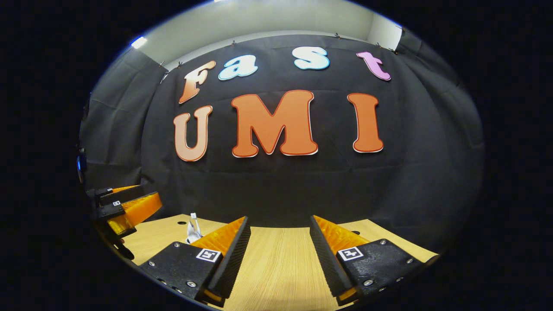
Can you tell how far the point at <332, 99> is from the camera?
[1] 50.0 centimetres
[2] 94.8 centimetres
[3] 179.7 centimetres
1

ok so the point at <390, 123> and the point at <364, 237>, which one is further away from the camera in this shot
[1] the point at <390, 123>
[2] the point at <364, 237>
1

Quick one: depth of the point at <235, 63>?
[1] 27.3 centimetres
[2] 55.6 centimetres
2

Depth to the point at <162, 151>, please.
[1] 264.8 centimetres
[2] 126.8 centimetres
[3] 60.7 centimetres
3

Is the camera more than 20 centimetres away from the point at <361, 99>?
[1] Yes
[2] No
1

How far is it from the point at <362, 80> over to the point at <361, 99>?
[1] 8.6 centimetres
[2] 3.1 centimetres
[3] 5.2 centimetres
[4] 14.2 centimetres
4

